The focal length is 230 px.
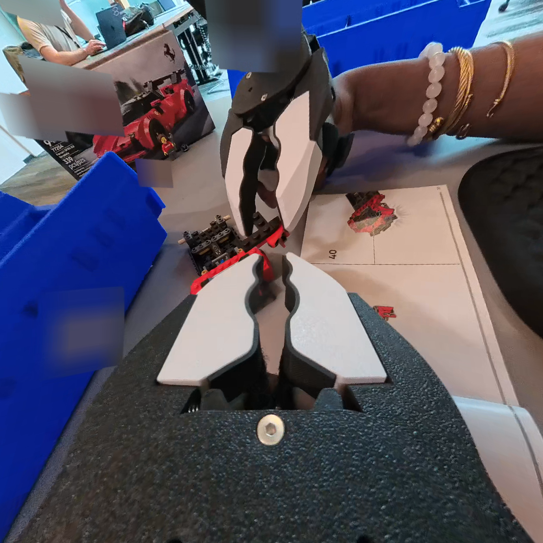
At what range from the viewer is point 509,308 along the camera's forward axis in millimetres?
145

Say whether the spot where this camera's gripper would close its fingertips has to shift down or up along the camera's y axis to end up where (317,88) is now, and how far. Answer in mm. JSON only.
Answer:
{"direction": "up", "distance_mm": 108}

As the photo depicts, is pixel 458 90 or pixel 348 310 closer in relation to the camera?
pixel 348 310

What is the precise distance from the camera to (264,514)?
3.9 centimetres

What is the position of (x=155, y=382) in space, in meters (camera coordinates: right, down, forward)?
(-0.032, 0.031, 0.064)

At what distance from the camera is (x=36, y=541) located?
3.9 cm

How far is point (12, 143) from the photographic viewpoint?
334.4cm

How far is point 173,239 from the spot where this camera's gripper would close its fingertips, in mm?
185

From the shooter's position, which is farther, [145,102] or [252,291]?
[145,102]

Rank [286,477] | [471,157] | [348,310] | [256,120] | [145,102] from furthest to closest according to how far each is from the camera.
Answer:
[145,102]
[471,157]
[256,120]
[348,310]
[286,477]

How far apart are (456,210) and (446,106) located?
9.2cm

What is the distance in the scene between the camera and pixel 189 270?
0.24 m

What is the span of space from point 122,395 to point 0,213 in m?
0.37

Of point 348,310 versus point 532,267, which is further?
point 532,267

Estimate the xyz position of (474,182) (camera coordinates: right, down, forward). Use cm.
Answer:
(16.8, -7.4, 18.9)

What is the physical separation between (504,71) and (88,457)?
0.33 meters

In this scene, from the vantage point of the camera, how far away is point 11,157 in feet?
10.91

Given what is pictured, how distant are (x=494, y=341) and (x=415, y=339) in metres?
0.04

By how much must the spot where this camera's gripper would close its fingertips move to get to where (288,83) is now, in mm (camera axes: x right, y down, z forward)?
(12, -121, 13)

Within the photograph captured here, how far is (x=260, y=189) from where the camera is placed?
195 millimetres

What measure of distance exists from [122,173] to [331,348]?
23.5 cm

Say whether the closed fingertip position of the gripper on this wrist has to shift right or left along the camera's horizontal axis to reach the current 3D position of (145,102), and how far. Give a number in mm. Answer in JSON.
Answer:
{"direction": "left", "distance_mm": 206}

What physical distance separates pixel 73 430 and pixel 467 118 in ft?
1.36

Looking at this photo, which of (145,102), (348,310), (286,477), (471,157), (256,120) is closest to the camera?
(286,477)

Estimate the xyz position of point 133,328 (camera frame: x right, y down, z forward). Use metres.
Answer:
(-0.131, 0.054, 0.217)

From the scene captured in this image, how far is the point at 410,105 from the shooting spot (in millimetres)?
206

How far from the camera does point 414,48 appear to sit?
9.61 inches
